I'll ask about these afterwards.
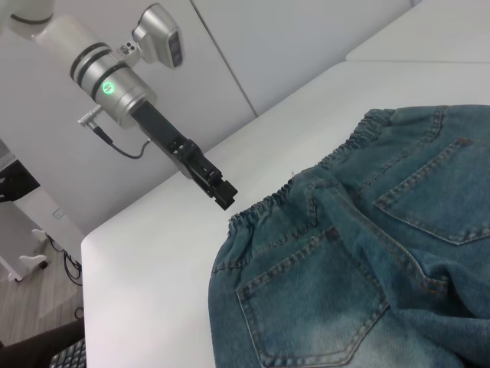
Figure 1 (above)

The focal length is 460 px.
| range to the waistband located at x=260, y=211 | 22.4 inches |
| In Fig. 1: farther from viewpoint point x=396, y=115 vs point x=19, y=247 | Point x=19, y=247 |
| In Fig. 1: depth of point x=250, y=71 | 35.9 inches |
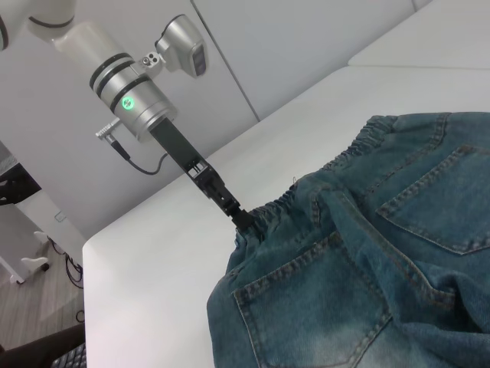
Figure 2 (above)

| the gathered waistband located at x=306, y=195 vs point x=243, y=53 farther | Point x=243, y=53 |
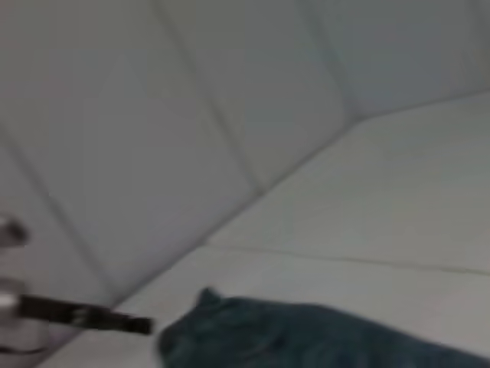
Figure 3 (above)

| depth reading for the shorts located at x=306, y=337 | 19.6 inches |
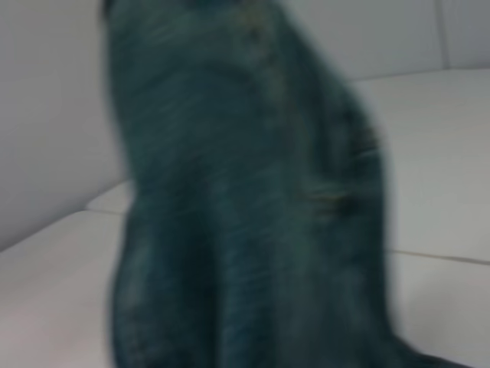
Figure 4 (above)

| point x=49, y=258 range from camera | 24.1 inches |
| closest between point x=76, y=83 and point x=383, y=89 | Point x=76, y=83 |
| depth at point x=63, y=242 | 25.7 inches |
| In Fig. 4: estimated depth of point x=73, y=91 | 29.0 inches |
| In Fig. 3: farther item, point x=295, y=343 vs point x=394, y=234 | Point x=394, y=234 |
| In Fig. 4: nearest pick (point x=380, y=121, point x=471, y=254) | Point x=471, y=254 |
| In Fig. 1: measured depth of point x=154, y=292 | 22.3 inches |
